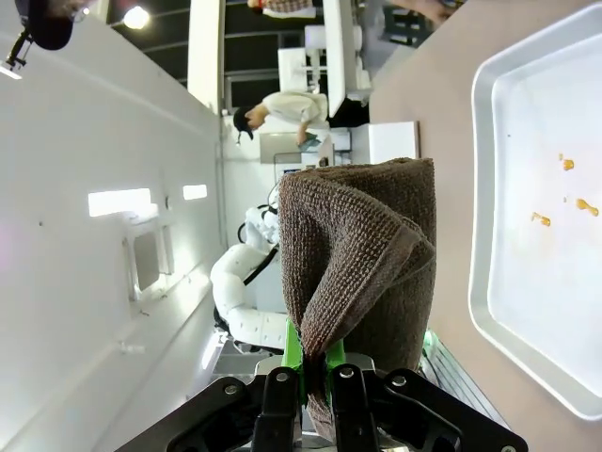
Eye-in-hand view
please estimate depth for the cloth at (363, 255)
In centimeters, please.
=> 10.8 cm
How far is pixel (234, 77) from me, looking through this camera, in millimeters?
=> 5833 mm
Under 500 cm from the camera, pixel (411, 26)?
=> yep
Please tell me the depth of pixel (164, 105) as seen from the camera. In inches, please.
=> 142.0 in
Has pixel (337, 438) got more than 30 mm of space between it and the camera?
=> yep
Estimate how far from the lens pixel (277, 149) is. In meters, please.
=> 5.885 m
